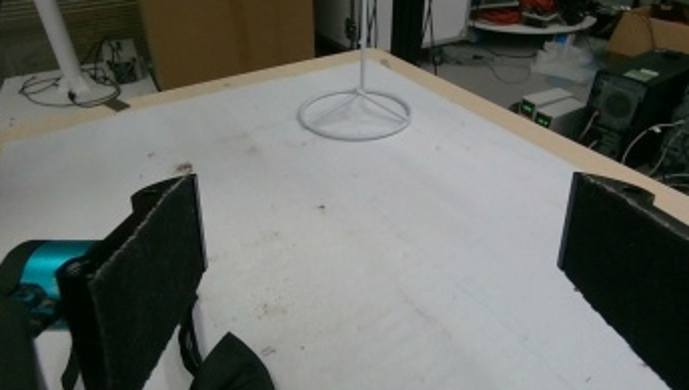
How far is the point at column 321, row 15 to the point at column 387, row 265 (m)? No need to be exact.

Around 2.35 metres

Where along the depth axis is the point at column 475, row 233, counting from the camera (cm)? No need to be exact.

Around 36 centimetres

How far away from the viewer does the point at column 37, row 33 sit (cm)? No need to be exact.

Around 225 centimetres

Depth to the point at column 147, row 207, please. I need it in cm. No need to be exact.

Around 8 centimetres

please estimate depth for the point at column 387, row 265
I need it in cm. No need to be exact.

Around 33 centimetres

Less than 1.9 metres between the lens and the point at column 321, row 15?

No

